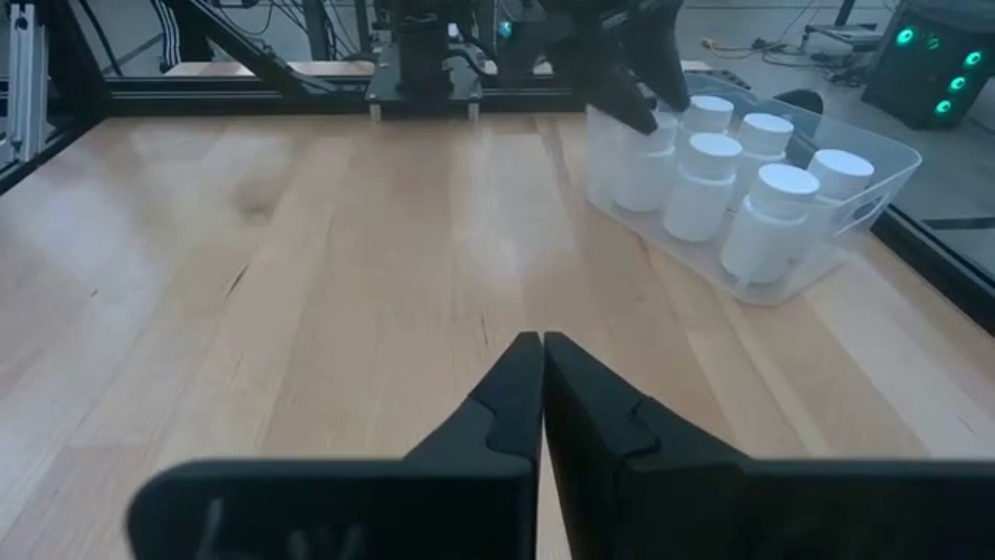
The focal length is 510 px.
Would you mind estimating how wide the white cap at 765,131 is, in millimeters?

Just about 35 mm.

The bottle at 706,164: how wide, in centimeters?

It measures about 3.8 cm.

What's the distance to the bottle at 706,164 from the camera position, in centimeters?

About 34.6 cm.

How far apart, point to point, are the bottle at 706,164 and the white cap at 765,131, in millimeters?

roughly 66 mm

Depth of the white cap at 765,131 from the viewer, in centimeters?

I'd estimate 37.0 cm.

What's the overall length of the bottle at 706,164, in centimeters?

Best guess, 7.5 cm.

